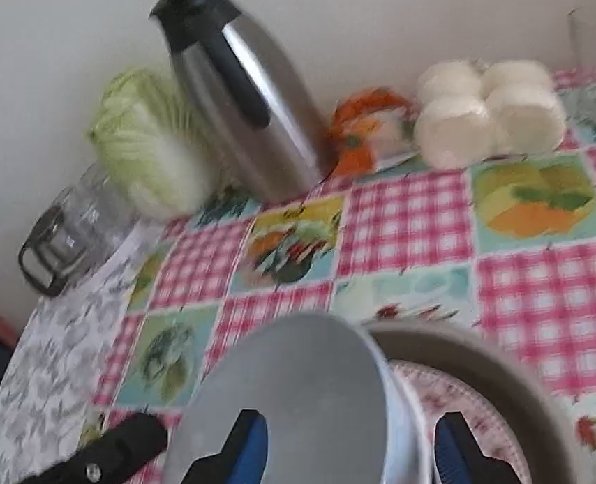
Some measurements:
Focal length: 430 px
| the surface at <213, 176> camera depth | 0.572 m |
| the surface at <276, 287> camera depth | 0.404 m |
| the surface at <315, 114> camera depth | 0.476 m |
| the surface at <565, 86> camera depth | 0.423 m |
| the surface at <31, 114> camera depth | 0.696 m |
